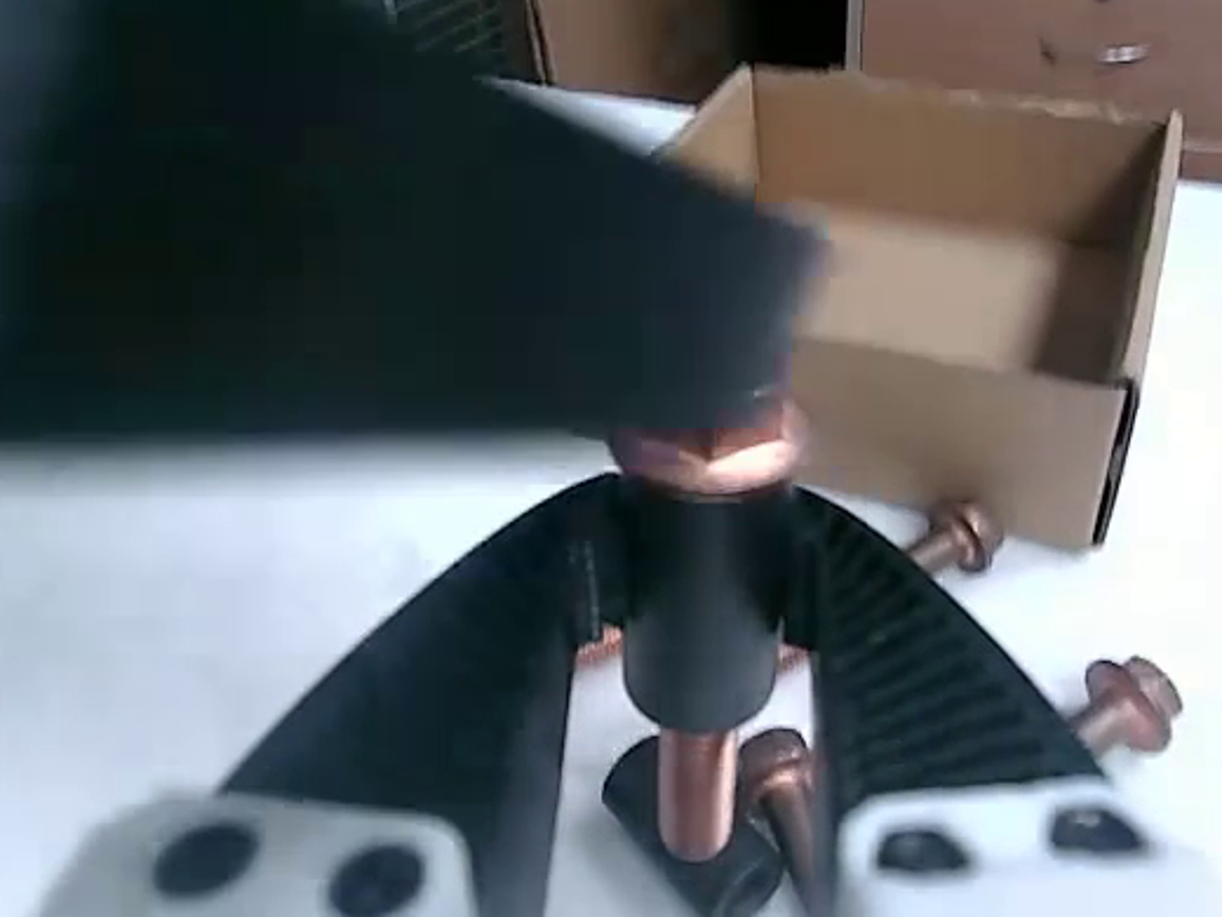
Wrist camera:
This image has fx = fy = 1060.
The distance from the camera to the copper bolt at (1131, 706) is 8 inches.
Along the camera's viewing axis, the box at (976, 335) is 13 inches out.
